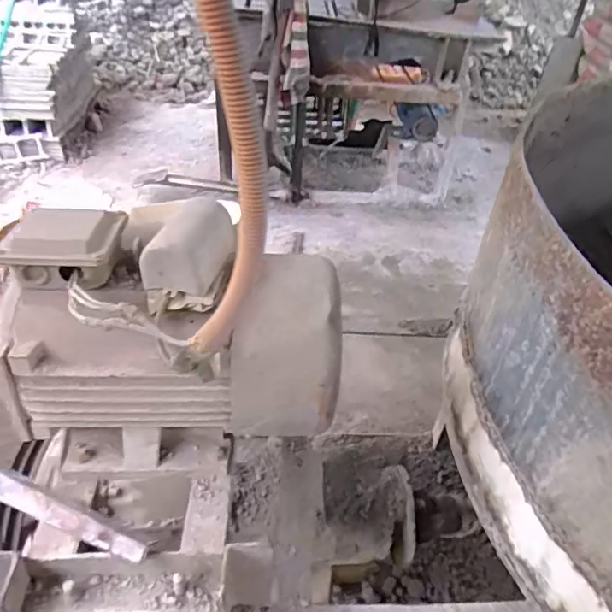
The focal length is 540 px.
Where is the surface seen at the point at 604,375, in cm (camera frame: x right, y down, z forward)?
(33.3, 7.7, 58.6)

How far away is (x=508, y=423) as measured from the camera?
2.586 ft

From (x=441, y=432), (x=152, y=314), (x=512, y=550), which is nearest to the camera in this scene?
(x=152, y=314)

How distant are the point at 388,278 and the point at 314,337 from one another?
165.1 centimetres

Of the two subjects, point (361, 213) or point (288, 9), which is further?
point (361, 213)

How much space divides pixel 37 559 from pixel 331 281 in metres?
0.48

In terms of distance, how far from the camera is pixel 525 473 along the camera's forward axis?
754 millimetres

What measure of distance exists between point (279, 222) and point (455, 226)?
81.2 cm

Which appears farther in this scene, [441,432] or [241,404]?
[441,432]

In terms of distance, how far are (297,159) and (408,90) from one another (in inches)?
23.76

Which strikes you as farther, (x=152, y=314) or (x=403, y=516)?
(x=403, y=516)

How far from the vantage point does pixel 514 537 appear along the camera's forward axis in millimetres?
804

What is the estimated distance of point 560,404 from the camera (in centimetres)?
66.3

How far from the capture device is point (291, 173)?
2.72 meters

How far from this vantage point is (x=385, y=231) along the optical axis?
8.357ft

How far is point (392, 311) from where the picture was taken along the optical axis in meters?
2.12

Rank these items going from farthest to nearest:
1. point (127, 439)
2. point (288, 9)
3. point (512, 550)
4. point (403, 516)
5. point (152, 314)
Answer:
point (288, 9), point (403, 516), point (512, 550), point (127, 439), point (152, 314)

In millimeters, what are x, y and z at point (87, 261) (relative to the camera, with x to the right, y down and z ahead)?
(-246, -51, 628)

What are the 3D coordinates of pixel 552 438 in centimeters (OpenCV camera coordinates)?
(31.9, 17.0, 68.4)

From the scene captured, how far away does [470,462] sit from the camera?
0.90 m

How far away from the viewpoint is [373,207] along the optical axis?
2.62 m

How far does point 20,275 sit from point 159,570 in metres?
0.39

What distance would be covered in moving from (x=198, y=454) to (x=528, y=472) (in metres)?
0.46
